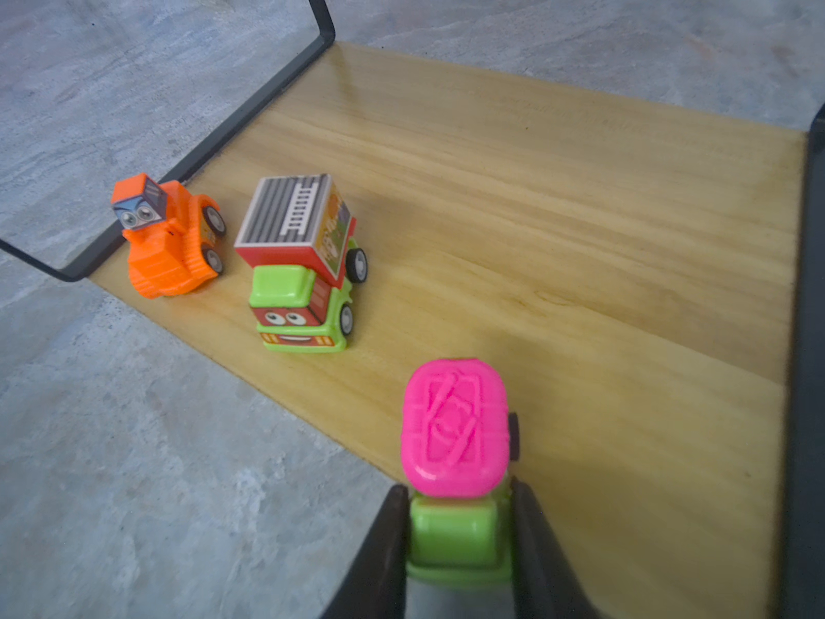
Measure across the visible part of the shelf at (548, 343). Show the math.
Actual size ≈ 27.5 cm
Opposite edges: (112, 257), (786, 390)
Size in pixels = √((786 − 112)² + (390 − 257)²) = 687 px
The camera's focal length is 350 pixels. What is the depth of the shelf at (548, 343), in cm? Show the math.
Depth = focal length × actual size / size in pixels = 350 × 27.5 / 687 = 14.0 cm
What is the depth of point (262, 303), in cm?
10.9
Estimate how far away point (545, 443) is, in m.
0.107
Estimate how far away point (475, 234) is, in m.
0.148
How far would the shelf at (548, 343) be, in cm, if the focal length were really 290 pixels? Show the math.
Depth = focal length × actual size / size in pixels = 290 × 27.5 / 687 = 11.6 cm
